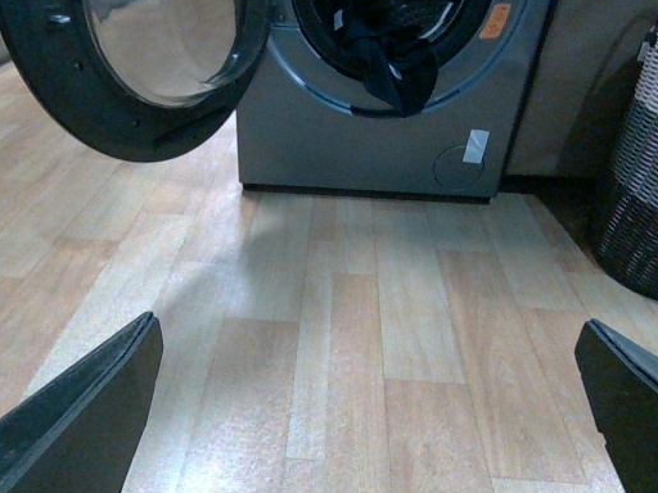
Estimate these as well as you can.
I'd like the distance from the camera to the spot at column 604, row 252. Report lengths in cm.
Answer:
108.3 cm
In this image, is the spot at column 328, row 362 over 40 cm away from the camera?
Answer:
yep
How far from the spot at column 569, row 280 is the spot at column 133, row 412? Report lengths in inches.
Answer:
42.9 in
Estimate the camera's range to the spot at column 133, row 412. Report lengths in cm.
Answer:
8.9 cm
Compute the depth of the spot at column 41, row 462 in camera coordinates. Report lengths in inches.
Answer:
2.6 in
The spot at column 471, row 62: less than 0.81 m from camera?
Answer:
nope
